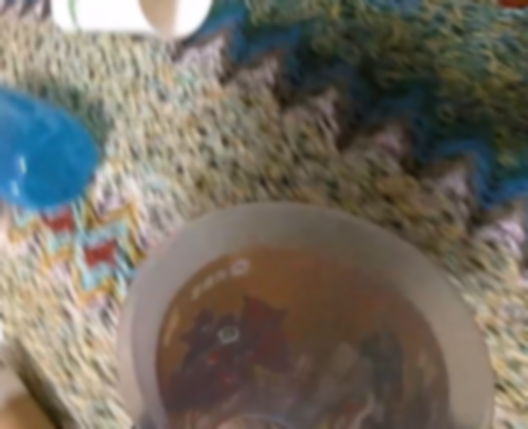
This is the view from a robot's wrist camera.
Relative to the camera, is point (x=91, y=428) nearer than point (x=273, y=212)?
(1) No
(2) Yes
(1)
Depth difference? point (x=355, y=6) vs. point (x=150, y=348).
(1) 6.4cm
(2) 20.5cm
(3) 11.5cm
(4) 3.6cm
(3)
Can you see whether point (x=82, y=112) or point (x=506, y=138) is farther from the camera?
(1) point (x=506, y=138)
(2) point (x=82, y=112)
(2)
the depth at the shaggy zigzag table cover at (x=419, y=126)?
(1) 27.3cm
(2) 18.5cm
(2)
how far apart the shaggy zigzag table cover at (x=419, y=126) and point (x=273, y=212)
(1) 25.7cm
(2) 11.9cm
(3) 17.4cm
(2)
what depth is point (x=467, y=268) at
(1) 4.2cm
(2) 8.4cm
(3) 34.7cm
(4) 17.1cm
(4)
